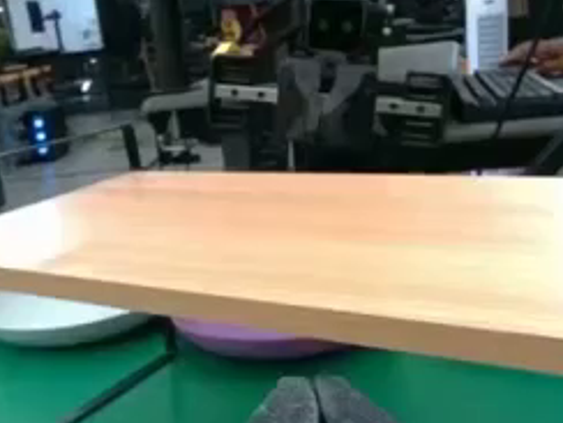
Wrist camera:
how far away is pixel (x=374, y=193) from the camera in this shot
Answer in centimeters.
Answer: 39.6 centimetres
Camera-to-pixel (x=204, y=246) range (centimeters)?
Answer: 33.1 centimetres
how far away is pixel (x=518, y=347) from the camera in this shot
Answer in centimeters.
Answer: 21.1 centimetres
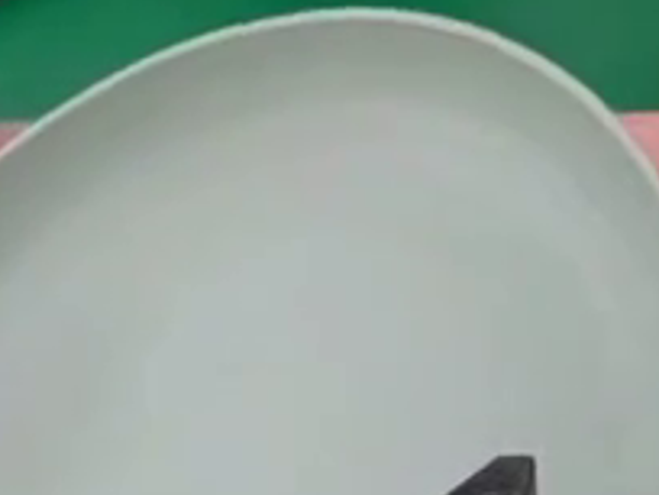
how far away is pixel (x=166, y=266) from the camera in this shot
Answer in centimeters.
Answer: 24.8 centimetres
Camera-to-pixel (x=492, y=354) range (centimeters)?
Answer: 19.3 centimetres
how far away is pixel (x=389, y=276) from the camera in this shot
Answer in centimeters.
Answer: 21.6 centimetres
